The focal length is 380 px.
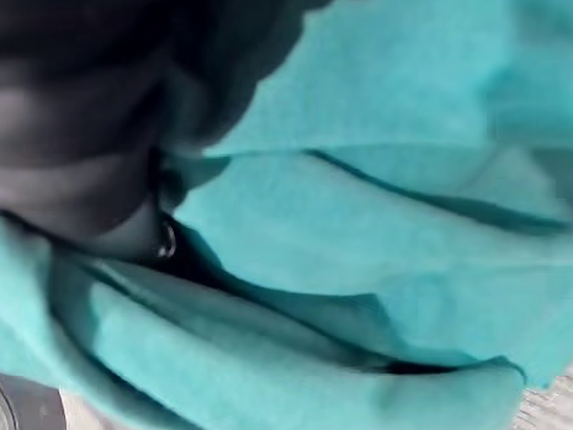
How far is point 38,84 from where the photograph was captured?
0.231ft

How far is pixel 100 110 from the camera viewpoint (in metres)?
0.078

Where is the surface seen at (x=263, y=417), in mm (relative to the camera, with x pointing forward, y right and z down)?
(86, -5, 46)

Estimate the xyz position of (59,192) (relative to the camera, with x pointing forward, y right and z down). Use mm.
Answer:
(83, -51, -5)

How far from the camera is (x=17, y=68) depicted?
0.220ft

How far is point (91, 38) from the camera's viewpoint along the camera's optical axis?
72mm

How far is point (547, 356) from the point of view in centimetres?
12.0

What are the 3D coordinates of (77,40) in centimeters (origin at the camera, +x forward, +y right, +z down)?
(7.0, -4.0, -3.3)

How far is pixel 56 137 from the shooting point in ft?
0.251

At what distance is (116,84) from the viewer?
78 millimetres

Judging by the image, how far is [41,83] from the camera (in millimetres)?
70

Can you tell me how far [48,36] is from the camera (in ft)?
0.217
